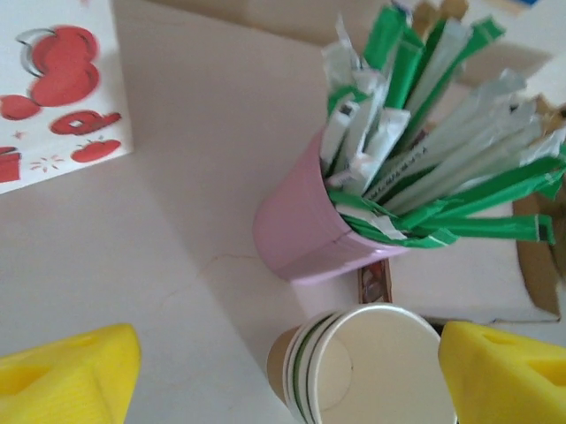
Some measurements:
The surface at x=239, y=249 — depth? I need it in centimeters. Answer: Roughly 33.7 cm.
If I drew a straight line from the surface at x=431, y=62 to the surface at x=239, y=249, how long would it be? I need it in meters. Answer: It comes to 0.226 m.
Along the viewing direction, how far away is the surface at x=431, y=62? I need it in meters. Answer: Somewhere near 0.191 m.
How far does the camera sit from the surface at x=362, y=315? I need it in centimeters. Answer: The surface at x=362, y=315 sits about 23.6 cm away.
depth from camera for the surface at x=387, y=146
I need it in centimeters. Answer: Looks like 18.1 cm.
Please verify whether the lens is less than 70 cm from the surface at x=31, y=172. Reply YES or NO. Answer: YES
